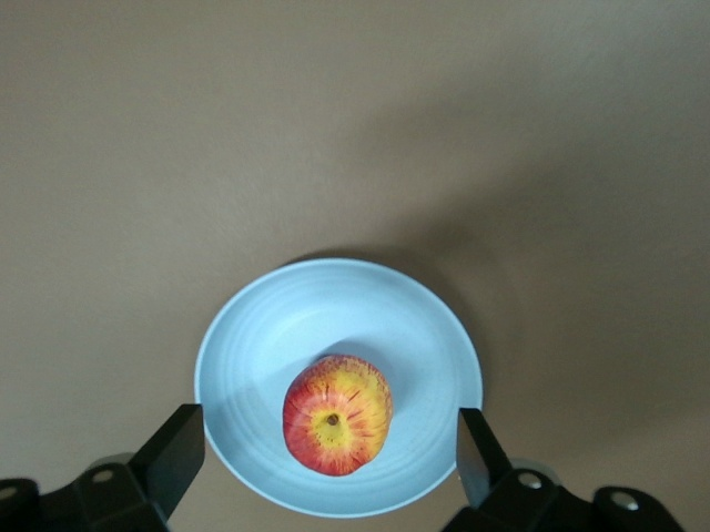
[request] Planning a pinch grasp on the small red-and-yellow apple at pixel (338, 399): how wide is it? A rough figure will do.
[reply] Around 3 inches, I'd say.
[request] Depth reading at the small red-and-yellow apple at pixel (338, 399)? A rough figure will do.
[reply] Depth: 10 inches.
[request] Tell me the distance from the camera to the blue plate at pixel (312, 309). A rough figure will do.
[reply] It's roughly 12 inches from the lens.
